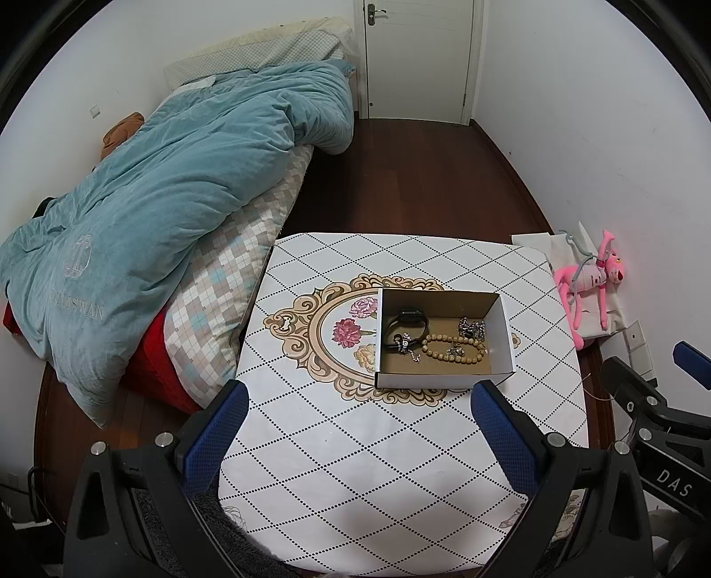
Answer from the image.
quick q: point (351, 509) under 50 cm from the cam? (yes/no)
Yes.

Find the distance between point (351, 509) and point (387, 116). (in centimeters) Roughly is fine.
Roughly 245 cm.

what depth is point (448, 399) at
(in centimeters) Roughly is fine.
Roughly 35 cm.

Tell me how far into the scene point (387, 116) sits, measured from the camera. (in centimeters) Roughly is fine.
Roughly 189 cm.

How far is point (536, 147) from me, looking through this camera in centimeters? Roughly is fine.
Roughly 103 cm.

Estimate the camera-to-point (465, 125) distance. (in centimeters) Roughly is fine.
Roughly 187 cm.

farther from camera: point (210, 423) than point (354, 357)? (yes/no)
No.

